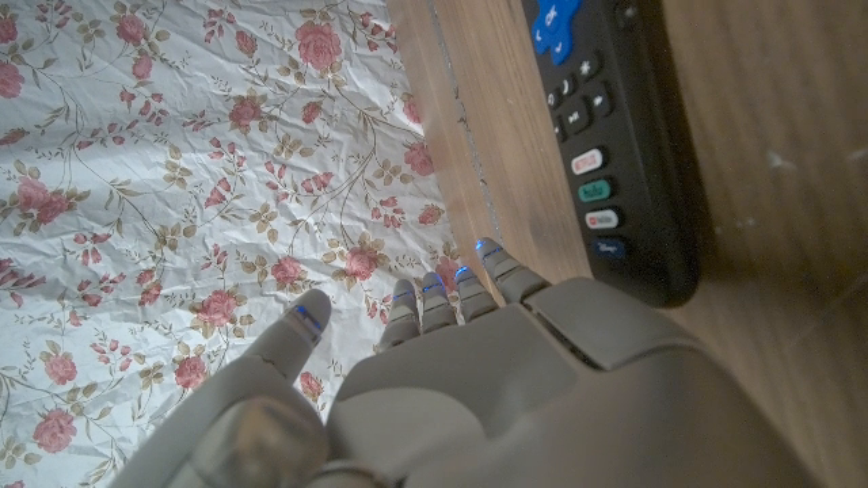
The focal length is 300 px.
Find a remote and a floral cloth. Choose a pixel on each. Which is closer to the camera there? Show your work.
Remote: pixel (589, 34), depth ≈ 9.1 cm
Floral cloth: pixel (219, 183), depth ≈ 52.5 cm
Depths: 9.1 < 52.5
Closer: remote
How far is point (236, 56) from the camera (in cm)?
54.9
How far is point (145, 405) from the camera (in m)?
0.48
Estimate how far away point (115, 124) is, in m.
0.53
